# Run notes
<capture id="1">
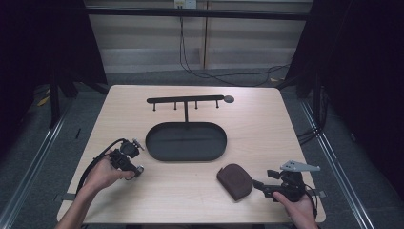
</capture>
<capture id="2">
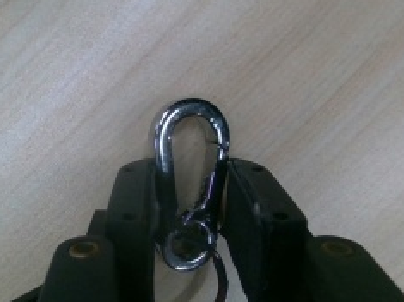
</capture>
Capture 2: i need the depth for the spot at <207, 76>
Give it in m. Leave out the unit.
0.11
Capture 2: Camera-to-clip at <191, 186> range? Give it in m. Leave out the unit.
0.10
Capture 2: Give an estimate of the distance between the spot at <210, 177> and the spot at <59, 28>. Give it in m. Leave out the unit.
0.06
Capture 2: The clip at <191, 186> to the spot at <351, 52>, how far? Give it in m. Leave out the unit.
0.07
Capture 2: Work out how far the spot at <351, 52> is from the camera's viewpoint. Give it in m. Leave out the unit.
0.12
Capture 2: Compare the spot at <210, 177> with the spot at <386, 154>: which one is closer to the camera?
spot at <210, 177>
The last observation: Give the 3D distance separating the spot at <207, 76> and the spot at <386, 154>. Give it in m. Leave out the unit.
0.06
